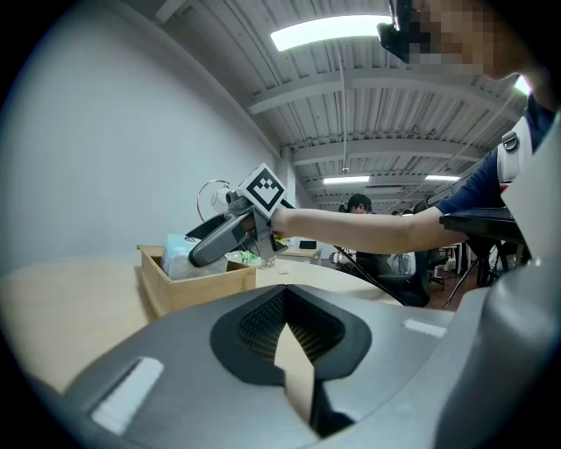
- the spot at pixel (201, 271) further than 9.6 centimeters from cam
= Yes
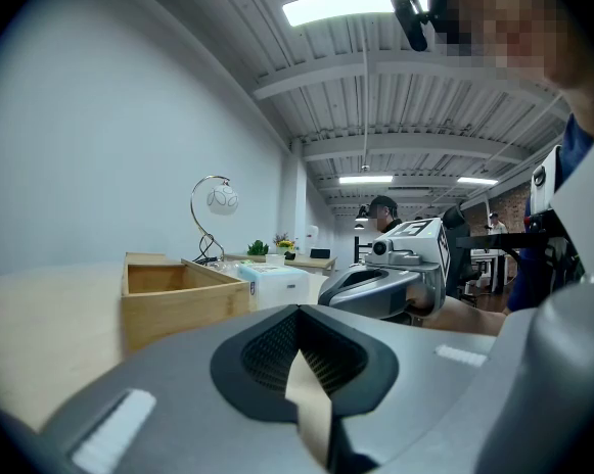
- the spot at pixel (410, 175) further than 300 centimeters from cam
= Yes
